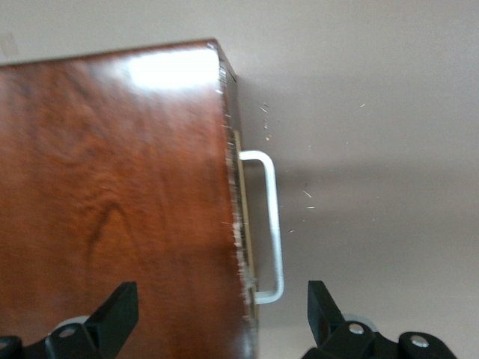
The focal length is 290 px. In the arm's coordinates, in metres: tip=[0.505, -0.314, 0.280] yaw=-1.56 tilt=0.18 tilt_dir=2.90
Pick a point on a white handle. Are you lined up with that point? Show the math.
White handle: at (265, 297)
Where the gripper would land: (233, 233)
Offset right in the image ≈ 0.029 m
Offset up in the image ≈ -0.098 m
Image right, in the arm's axes = (cos(yaw), sin(yaw)) = (cos(-1.56), sin(-1.56)) = (0.011, -1.000)
Image up, in the arm's axes = (-sin(yaw), cos(yaw)) = (1.000, 0.011)
Move = offset right × image right + offset up × image up = 0.029 × (0.011, -1.000) + (-0.098) × (1.000, 0.011) = (-0.098, -0.030) m
Target = tip + move = (0.505, -0.314) + (-0.098, -0.030) = (0.407, -0.344) m
Distance to move = √((-0.098)² + (-0.030)²) = 0.102 m
Lined up (within 0.02 m)? 0.102 ≥ 0.02, so no
